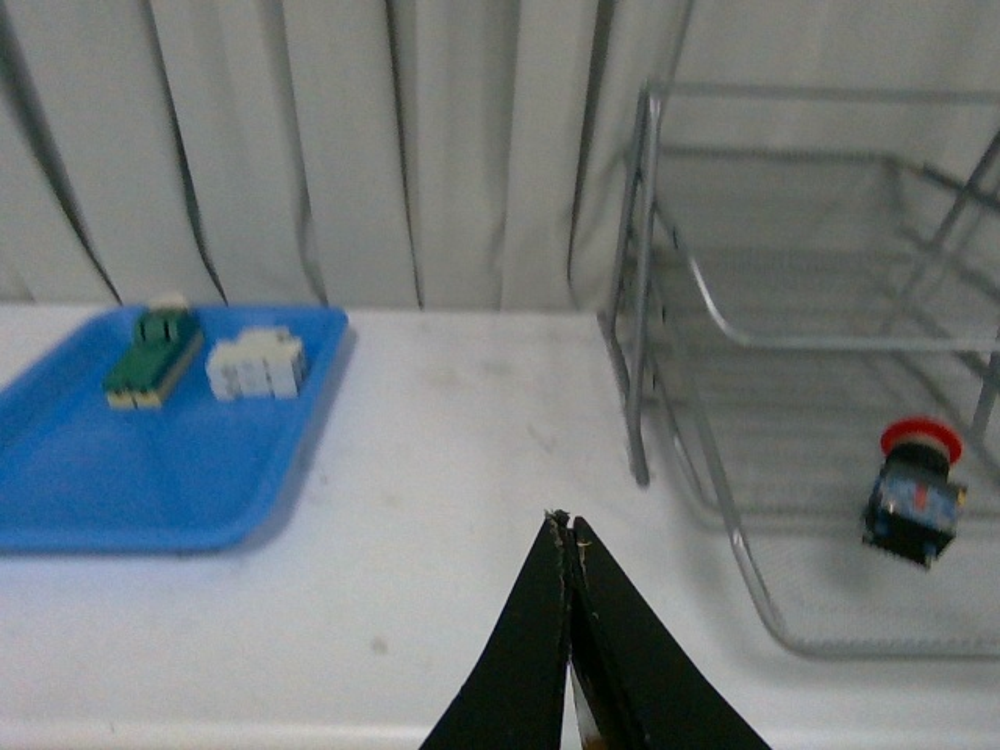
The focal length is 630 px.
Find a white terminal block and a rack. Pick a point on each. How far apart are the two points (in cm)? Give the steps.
White terminal block: at (257, 361), depth ≈ 53.7 cm
Rack: at (638, 313), depth ≈ 47.8 cm
Offset across the image ≈ 31.7 cm
Depth offset = 53.7 - 47.8 = 5.9 cm
Distance = √(offset across the image² + depth offset²) = √(31.7² + 5.9²) = 32.2 cm
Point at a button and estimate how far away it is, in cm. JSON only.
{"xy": [916, 496], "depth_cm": 29.9}
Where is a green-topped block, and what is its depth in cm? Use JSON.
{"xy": [152, 355], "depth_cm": 55.9}
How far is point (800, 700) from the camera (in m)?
0.34
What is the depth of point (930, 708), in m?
0.34
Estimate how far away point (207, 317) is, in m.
0.65
